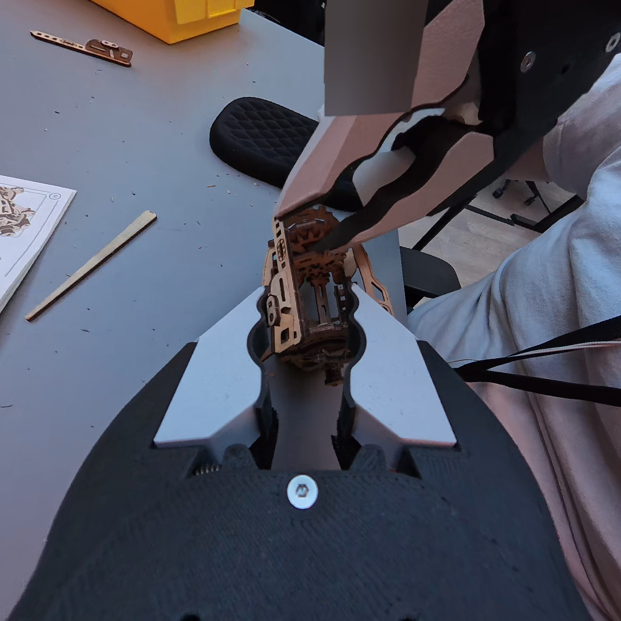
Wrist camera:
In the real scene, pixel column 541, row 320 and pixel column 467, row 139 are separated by 170 mm, point to point.
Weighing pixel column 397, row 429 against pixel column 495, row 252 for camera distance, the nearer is pixel column 397, row 429.
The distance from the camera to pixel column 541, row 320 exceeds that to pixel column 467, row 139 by 91 mm.
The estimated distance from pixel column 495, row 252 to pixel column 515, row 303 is 1925 mm.
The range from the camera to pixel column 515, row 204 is 2236 mm.
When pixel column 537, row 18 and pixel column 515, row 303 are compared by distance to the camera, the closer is pixel column 537, row 18.
